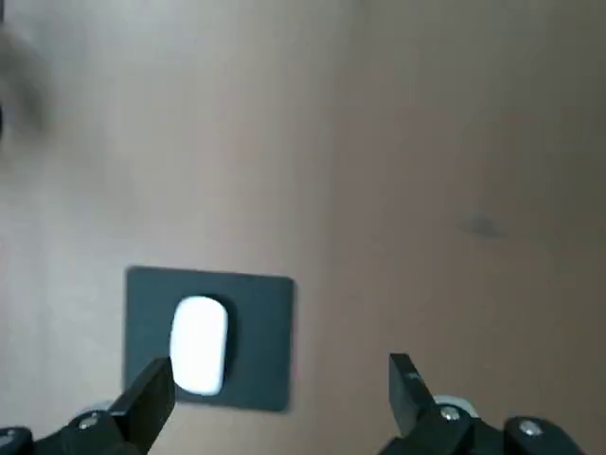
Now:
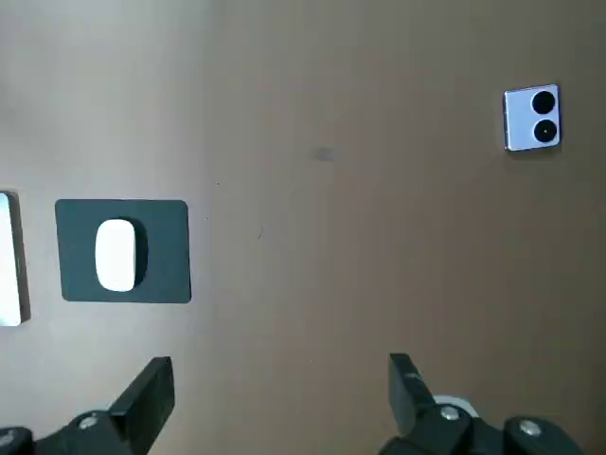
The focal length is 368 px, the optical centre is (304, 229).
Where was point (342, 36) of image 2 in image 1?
[515, 75]
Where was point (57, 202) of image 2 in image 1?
[129, 269]
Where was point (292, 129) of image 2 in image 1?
[441, 191]
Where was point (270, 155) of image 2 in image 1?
[410, 224]
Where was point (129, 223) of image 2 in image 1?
[219, 303]
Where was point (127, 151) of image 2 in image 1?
[223, 210]
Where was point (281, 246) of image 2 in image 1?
[417, 345]
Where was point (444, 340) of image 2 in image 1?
out of view
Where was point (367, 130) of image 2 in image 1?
[544, 197]
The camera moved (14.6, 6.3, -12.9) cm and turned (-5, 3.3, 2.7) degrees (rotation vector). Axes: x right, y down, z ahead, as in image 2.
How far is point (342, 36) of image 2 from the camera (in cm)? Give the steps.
Same point in image 1: (515, 75)
Lens distortion: small
With the camera's turn undone = (515, 75) rotated by (5, -3.3, -2.7) degrees = (488, 32)
Parallax in x = 488 − 342 = 146 px
Pixels from centre = 488 − 304 = 184 px
Depth = (focal length × move right − pixels from centre × move ahead) / parallax = (368 × 14.6 − 184 × (-12.9)) / 146 = (5372.8 − (-2373.6)) / 146 = 7746.4 / 146 = 53.1 cm
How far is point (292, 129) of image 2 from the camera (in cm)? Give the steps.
Same point in image 1: (441, 191)
Lens distortion: small
With the camera's turn undone = (441, 191) rotated by (5, -3.3, -2.7) degrees = (416, 153)
Parallax in x = 416 − 292 = 124 px
Pixels from centre = 416 − 304 = 112 px
Depth = (focal length × move right − pixels from centre × move ahead) / parallax = (368 × 14.6 − 112 × (-12.9)) / 124 = (5372.8 − (-1444.8)) / 124 = 6817.6 / 124 = 55.0 cm
